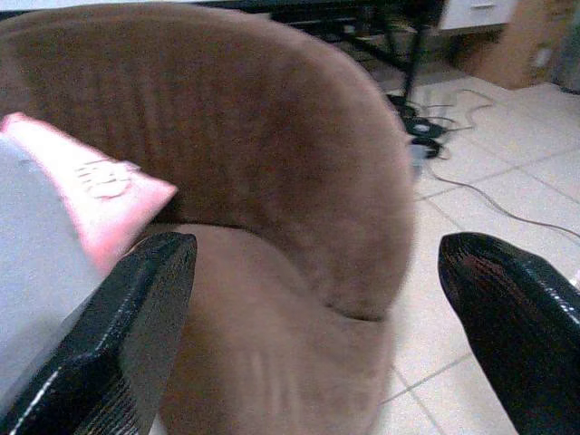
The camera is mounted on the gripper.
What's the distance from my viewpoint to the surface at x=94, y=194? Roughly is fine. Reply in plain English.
The distance between the camera and the surface at x=94, y=194 comes out to 0.54 meters.
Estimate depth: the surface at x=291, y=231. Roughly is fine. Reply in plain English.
By my estimate, the surface at x=291, y=231 is 0.54 meters from the camera.
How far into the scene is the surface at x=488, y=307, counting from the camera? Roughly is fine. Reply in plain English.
The range from the camera to the surface at x=488, y=307 is 0.08 meters.
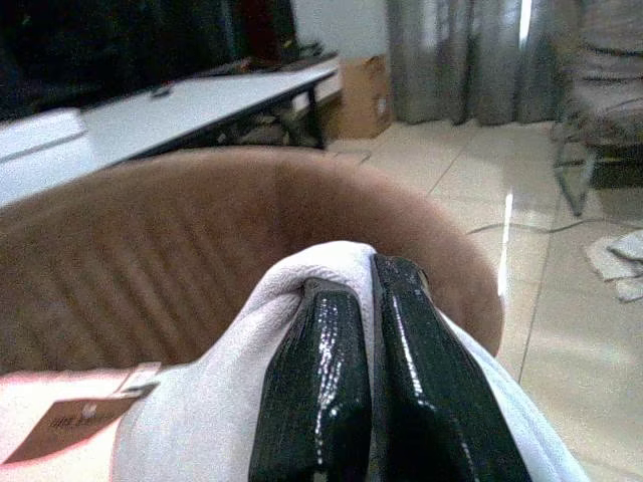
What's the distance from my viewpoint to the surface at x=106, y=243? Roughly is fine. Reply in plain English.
The distance between the camera and the surface at x=106, y=243 comes out to 0.56 meters.
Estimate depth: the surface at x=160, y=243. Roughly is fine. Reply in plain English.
By my estimate, the surface at x=160, y=243 is 0.57 meters from the camera.
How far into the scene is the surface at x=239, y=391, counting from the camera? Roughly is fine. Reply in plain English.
The range from the camera to the surface at x=239, y=391 is 0.10 meters.
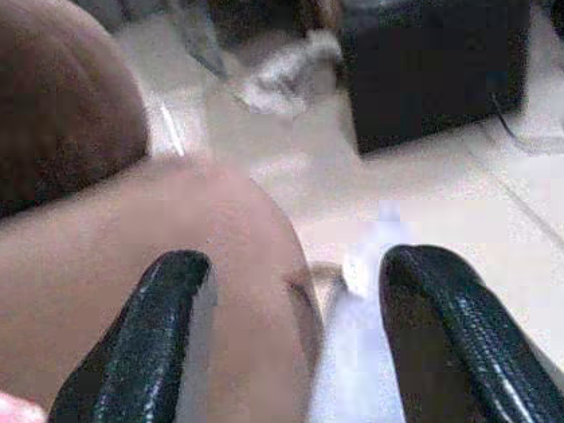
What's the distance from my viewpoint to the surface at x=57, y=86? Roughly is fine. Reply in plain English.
The distance between the camera and the surface at x=57, y=86 comes out to 0.61 meters.
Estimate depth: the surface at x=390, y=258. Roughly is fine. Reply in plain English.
By my estimate, the surface at x=390, y=258 is 0.10 meters from the camera.
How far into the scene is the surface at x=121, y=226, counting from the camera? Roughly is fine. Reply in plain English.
The range from the camera to the surface at x=121, y=226 is 0.54 meters.
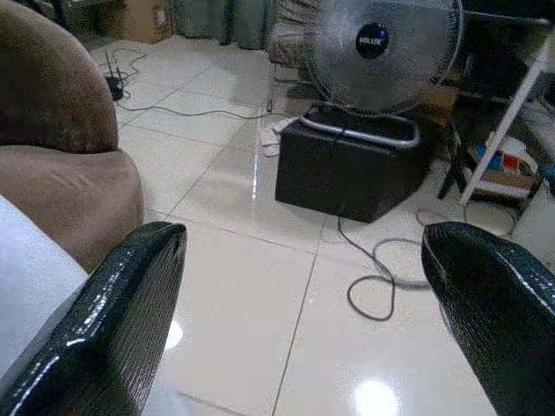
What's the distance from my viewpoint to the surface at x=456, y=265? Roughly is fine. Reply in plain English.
The distance between the camera and the surface at x=456, y=265 comes out to 0.09 meters.
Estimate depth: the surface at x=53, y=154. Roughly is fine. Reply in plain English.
By my estimate, the surface at x=53, y=154 is 0.88 meters from the camera.
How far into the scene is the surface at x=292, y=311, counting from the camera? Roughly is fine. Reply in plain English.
The range from the camera to the surface at x=292, y=311 is 1.00 meters.
